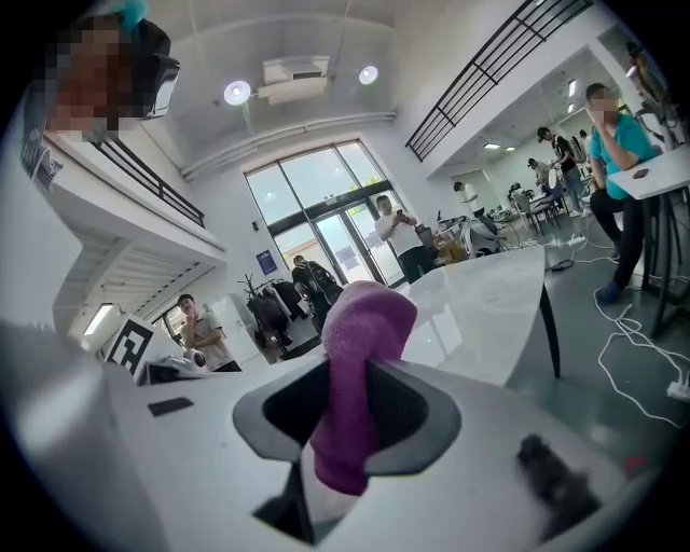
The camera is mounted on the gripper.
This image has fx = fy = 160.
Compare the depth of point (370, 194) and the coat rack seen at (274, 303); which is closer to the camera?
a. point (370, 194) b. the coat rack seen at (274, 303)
b
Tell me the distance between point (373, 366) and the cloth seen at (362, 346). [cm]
1.4 cm.
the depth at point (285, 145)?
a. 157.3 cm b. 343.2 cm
b
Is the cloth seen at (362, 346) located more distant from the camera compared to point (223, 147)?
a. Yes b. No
b
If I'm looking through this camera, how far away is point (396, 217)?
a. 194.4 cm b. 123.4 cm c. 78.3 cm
a
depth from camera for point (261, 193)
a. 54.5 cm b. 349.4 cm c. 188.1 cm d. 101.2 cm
b
